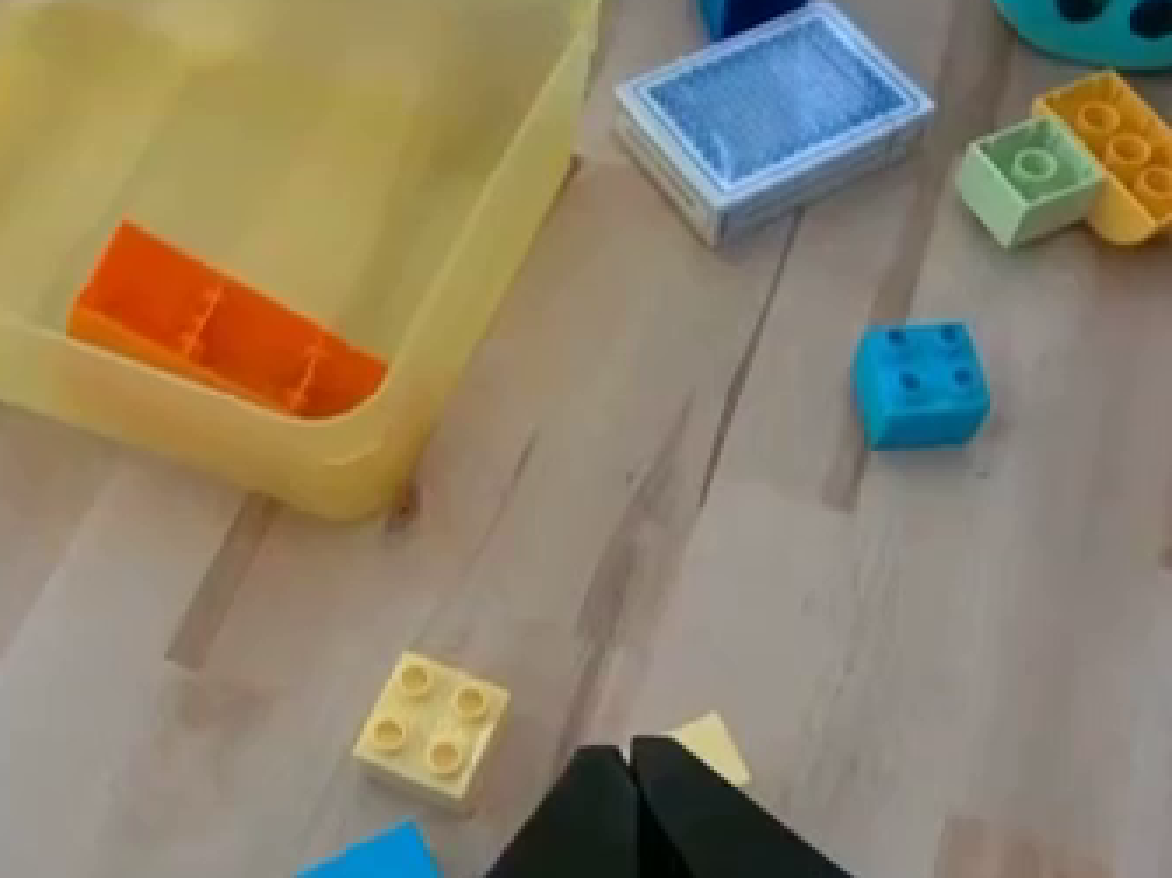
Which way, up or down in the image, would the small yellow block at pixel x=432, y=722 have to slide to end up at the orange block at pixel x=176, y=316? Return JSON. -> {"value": "up"}
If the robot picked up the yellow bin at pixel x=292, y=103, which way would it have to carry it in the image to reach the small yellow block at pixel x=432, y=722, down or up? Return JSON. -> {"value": "down"}
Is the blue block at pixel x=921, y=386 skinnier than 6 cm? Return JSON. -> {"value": true}
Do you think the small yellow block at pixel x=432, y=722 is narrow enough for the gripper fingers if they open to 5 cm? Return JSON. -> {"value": true}
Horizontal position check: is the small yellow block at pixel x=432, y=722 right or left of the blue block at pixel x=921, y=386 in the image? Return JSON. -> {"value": "left"}
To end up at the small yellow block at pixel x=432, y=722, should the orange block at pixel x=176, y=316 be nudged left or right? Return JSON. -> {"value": "right"}
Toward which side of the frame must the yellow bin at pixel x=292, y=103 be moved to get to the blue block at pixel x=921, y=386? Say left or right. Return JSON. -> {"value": "right"}
